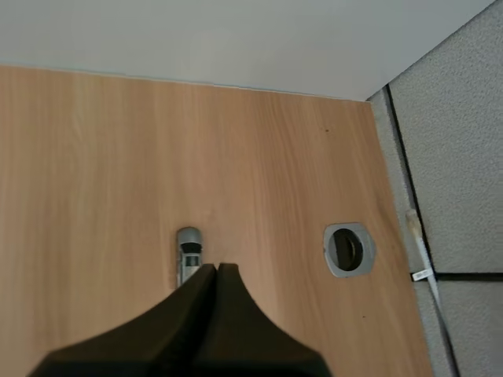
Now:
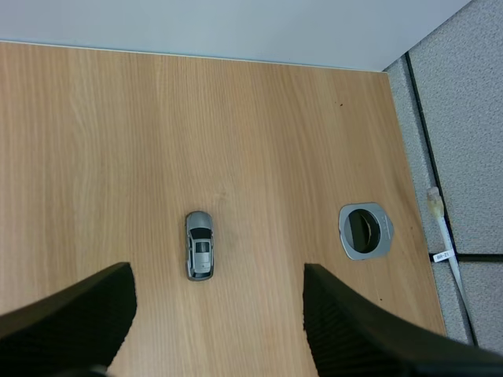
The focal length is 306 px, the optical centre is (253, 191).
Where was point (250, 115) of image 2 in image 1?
[241, 137]
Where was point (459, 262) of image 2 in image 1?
[437, 281]
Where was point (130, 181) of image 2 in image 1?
[125, 196]
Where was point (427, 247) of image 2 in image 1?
[409, 267]
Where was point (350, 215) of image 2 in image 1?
[334, 234]
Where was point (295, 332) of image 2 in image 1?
hidden
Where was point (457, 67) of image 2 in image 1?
[431, 100]
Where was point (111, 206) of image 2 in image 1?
[106, 219]
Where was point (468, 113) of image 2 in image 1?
[441, 141]
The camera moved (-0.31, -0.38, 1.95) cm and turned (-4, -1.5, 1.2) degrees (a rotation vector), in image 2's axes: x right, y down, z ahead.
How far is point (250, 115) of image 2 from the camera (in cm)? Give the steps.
Match in image 1: (241, 137)
Lens distortion: small
Without the rotation = (241, 137) rotated by (4, 1.5, -1.2) degrees = (248, 115)
Disparity in x = 248 - 250 = -2 px, too small to triangulate
Depth: about 36.0 cm
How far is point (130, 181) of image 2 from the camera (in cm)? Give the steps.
Match in image 1: (125, 196)
Lens distortion: small
Without the rotation = (125, 196) rotated by (4, 1.5, -1.2) degrees = (134, 177)
Disparity in x = 134 - 130 = 4 px, too small to triangulate
Depth: about 30.2 cm
